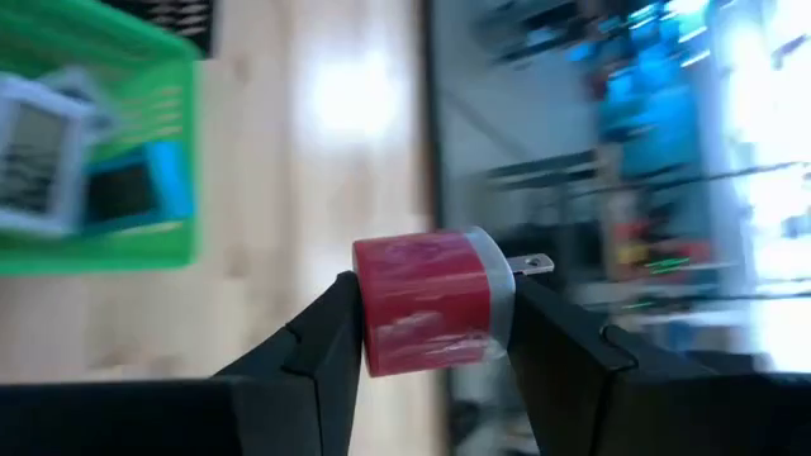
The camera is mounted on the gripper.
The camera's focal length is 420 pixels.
The glossy bright green basket seen at (57,32) never gets reached by a sideways scan starting at the image centre if the scan goes which way, right or left? -> right
If this photo were rotated a quarter turn anticlockwise, which part would the glossy bright green basket seen at (57,32) end up in, bottom or top? -> bottom
